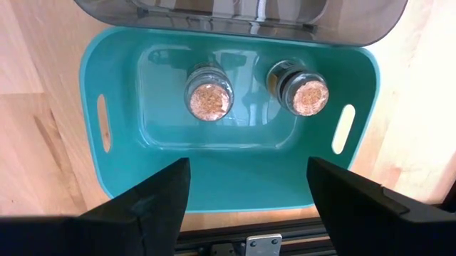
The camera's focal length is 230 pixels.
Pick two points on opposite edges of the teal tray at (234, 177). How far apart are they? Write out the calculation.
Physical size ≈ 20.7 cm
Edges: (84, 112), (360, 137)
Size in the image = sqrt((360 - 84)^2 + (137 - 112)^2) = 277 px
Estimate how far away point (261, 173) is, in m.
0.243
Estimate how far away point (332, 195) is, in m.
0.084
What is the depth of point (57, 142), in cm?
24.3
